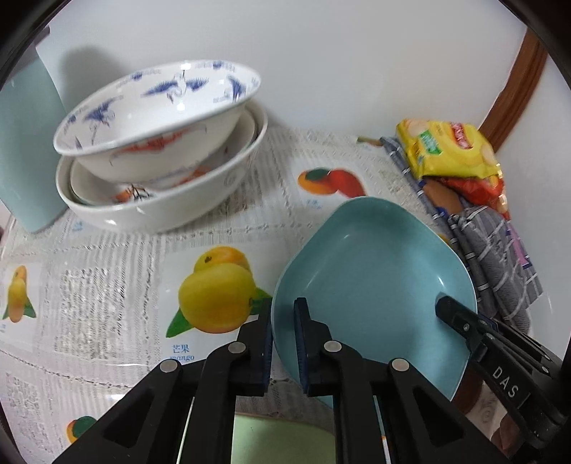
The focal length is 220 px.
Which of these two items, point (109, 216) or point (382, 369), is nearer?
point (382, 369)

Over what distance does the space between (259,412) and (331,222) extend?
0.449 feet

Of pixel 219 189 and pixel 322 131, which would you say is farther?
pixel 322 131

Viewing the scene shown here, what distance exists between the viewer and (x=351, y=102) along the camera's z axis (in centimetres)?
29.1

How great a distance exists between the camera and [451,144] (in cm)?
24.2

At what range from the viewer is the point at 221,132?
0.137 metres

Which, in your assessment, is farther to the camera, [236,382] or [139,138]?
[139,138]

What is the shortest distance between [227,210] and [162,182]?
0.227 feet

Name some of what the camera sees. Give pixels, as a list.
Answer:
- pale blue jug (24, 149)

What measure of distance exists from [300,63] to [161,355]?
34.2 cm

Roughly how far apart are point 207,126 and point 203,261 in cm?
9.5

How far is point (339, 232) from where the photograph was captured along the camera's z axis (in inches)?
5.95

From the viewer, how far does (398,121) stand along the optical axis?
0.332 m

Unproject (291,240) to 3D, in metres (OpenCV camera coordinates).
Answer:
(0.005, 0.007, 0.185)

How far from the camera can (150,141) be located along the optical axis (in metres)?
0.096

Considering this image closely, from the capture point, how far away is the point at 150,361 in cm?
10.9

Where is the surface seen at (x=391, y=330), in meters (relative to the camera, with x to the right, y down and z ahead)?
(0.076, 0.069, 0.133)

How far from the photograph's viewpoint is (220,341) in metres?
0.129
